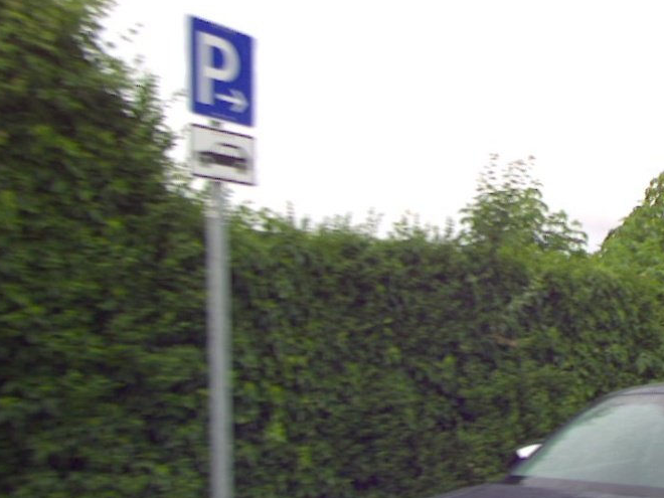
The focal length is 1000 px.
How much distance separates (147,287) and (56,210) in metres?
0.66

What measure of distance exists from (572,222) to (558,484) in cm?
643

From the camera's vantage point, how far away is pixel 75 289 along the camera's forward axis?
5.76 meters

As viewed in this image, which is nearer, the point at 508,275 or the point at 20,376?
the point at 20,376

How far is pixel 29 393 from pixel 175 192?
4.56 ft

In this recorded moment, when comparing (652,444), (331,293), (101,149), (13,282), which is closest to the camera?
(652,444)

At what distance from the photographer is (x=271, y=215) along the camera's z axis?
22.4 feet

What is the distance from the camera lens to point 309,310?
22.5ft

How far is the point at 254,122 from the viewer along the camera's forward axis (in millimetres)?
4708

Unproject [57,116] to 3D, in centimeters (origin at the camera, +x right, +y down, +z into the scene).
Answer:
(-147, -68, 582)

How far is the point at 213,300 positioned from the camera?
249 inches

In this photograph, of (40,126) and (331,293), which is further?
(331,293)

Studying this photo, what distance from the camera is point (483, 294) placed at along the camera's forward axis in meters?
7.83

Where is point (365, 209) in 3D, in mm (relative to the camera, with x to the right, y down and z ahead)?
(256, -257, 7149)

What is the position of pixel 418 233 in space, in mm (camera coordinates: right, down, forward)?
(647, -102, 7404)

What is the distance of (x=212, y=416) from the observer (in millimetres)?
6448

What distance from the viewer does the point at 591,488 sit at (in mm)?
4038

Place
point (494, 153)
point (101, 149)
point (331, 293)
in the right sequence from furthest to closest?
point (494, 153) > point (331, 293) > point (101, 149)

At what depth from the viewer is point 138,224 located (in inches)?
238

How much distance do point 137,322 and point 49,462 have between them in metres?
0.92

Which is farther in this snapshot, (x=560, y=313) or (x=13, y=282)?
(x=560, y=313)

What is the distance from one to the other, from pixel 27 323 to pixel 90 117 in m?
1.17

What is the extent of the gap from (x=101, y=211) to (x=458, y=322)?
289 centimetres
